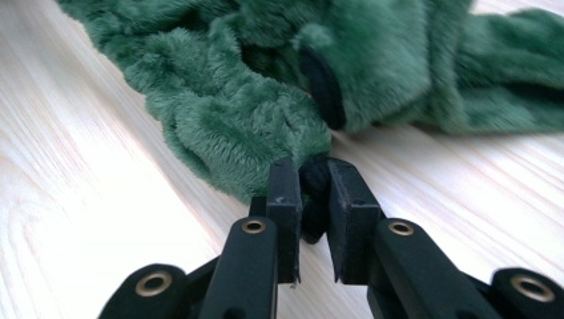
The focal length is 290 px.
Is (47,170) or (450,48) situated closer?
(450,48)

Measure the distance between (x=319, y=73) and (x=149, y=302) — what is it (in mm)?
100

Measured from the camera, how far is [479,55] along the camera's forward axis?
0.500 feet

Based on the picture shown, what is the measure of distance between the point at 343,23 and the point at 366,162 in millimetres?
67

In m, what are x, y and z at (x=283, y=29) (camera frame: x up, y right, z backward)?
(0.065, 0.001, -0.145)

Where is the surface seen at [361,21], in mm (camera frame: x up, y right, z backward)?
(58, 33, -121)

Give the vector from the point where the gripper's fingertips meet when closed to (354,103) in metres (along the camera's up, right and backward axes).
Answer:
(0.028, 0.019, 0.001)

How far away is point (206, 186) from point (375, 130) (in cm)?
9.5

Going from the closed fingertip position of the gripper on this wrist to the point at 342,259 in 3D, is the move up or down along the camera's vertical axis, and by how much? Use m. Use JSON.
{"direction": "down", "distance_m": 0.020}

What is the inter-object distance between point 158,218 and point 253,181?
6.4cm

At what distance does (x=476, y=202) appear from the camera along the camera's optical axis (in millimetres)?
135

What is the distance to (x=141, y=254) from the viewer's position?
12.9 cm

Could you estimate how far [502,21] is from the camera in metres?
0.16

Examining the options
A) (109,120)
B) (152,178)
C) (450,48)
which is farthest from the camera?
(109,120)

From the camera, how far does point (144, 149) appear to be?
0.16 meters

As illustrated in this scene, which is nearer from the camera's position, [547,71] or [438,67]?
[438,67]

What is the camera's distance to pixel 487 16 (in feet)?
0.55

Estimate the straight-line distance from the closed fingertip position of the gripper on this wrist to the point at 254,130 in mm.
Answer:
27

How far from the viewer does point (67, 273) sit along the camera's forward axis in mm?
126

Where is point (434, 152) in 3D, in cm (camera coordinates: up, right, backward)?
(0.4, 8.0, -15.1)

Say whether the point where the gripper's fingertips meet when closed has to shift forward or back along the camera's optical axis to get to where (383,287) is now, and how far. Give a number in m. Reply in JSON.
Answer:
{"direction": "back", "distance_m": 0.044}

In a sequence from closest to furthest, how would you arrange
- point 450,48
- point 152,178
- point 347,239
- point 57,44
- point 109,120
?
point 347,239
point 450,48
point 152,178
point 109,120
point 57,44

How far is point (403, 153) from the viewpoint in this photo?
0.15 meters

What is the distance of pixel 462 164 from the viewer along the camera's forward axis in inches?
5.76

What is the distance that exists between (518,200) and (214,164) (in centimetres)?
14.0

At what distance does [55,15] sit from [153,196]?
0.673 ft

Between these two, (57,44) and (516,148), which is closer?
(516,148)
